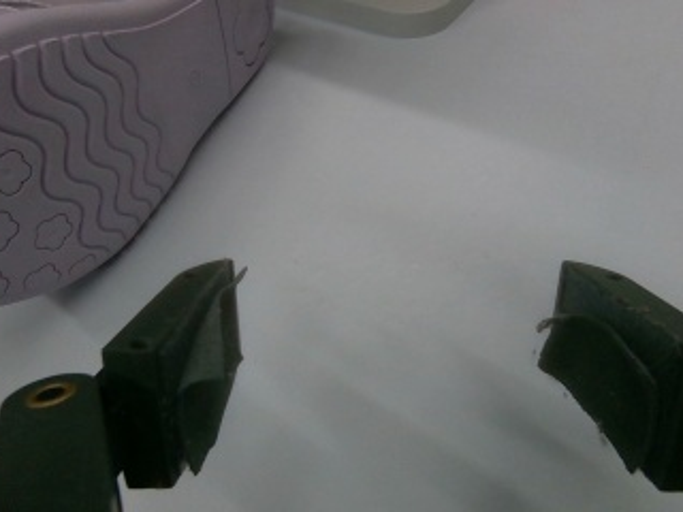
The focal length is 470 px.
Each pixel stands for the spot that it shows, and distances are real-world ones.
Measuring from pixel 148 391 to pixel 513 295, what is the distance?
0.365ft

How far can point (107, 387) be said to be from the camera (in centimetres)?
6.6

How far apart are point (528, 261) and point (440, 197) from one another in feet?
0.12

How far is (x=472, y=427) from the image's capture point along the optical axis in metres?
0.12

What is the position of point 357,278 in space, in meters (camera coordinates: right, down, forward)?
(0.005, 0.007, 0.150)

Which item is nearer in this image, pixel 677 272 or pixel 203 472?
pixel 203 472

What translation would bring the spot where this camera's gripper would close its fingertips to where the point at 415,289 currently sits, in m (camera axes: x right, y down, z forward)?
(0.012, 0.004, 0.034)

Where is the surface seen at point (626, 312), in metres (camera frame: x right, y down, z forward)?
(0.046, 0.009, 0.074)

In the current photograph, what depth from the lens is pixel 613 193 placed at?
0.16 m

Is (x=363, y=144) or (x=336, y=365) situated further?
(x=363, y=144)

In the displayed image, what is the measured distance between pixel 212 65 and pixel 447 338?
135 millimetres

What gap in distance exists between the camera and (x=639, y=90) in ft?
0.63

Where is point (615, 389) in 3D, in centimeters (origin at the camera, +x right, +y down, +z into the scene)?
(4.5, 2.2, 7.5)

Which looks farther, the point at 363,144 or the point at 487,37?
the point at 487,37

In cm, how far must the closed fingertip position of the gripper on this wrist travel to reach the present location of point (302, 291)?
4.4

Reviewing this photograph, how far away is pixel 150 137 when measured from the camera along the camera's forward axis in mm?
156

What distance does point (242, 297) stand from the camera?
0.15 meters

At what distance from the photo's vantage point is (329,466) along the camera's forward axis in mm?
119

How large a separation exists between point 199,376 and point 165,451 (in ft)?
0.04

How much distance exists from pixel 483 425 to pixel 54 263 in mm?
129

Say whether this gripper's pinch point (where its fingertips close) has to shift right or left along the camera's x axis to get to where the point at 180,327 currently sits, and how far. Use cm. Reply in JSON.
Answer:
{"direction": "left", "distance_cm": 3.6}

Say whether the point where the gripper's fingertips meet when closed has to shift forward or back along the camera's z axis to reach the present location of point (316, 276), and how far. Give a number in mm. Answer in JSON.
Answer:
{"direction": "forward", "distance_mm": 40}

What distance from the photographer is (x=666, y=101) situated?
0.19m

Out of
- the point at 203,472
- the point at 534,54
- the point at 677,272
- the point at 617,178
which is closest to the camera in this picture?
the point at 203,472

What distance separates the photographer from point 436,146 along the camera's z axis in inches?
7.17

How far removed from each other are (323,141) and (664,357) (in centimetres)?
14.8

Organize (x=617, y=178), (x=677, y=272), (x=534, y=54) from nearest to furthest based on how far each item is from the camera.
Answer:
(x=677, y=272) → (x=617, y=178) → (x=534, y=54)
